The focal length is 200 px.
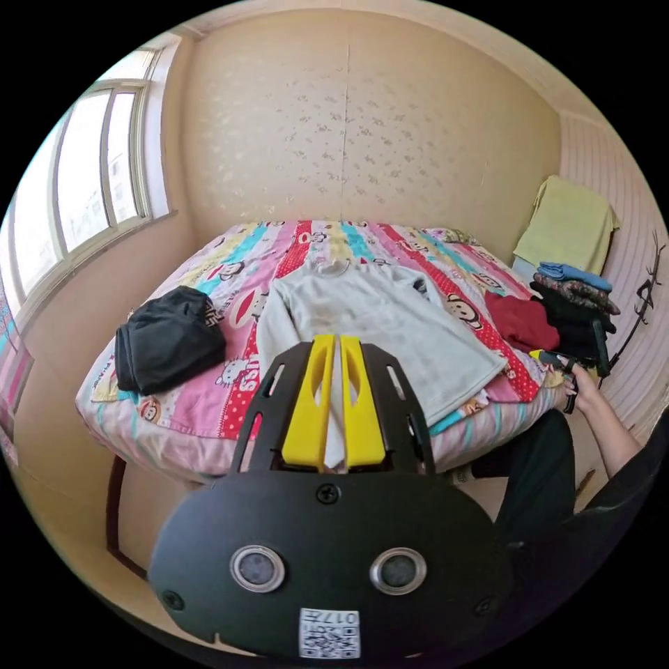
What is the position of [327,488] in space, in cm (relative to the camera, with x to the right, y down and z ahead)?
(-0.3, 4.3, 4.8)

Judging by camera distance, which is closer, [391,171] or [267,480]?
[267,480]

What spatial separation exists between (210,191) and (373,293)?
1.691m

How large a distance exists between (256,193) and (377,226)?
1.021m

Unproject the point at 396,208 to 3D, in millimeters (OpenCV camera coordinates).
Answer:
(494, -1106, 1381)

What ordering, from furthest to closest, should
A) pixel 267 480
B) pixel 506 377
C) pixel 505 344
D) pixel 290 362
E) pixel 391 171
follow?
1. pixel 391 171
2. pixel 505 344
3. pixel 506 377
4. pixel 290 362
5. pixel 267 480

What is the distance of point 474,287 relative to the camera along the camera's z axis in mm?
764

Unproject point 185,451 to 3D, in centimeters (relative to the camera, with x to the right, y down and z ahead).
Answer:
(-29.6, 21.5, 27.8)

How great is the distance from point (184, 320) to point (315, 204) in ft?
4.678

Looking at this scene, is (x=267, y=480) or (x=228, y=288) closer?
(x=267, y=480)

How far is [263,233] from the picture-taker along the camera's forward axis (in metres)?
1.197

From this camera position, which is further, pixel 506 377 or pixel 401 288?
pixel 401 288

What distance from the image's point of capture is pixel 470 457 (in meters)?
0.364

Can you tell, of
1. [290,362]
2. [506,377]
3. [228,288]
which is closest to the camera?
[290,362]

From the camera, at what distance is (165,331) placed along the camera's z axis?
1.282 ft

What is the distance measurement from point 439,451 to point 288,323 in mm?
436

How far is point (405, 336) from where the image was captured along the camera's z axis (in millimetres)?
494

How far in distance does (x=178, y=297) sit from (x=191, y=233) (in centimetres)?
144.8

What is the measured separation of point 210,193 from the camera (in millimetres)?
1161

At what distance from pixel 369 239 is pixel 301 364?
1278mm

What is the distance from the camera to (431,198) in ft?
4.248

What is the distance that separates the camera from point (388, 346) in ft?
1.530

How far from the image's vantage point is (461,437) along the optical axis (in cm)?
32.6
